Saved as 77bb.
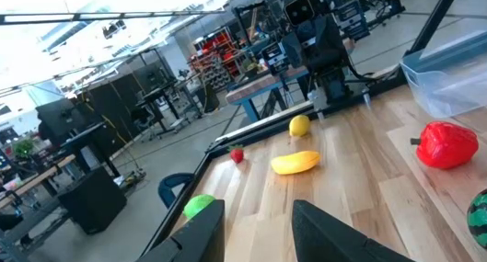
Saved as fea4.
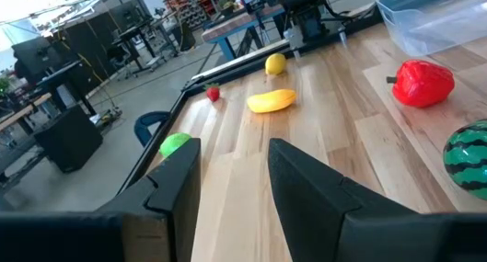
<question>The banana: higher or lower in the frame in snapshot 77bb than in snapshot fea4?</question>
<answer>Lower.</answer>
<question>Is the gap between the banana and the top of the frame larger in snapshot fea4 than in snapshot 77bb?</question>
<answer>No.</answer>
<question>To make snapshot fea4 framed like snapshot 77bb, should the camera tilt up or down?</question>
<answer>Up.</answer>
